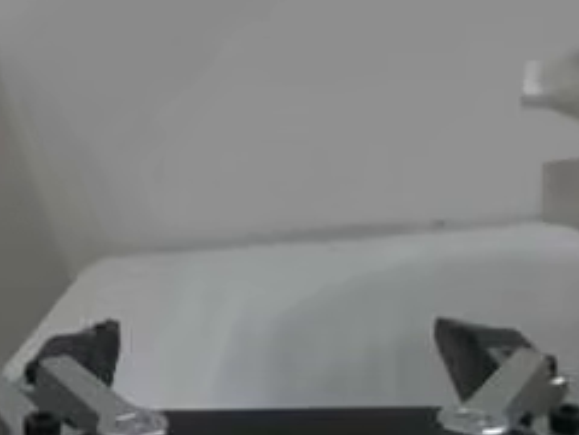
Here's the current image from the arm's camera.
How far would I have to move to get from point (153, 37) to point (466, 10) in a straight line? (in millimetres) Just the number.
282
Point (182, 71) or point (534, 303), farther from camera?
point (182, 71)
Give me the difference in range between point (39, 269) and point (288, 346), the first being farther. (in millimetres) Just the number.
233
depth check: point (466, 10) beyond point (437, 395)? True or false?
true
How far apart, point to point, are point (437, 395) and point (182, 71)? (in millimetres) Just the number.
381
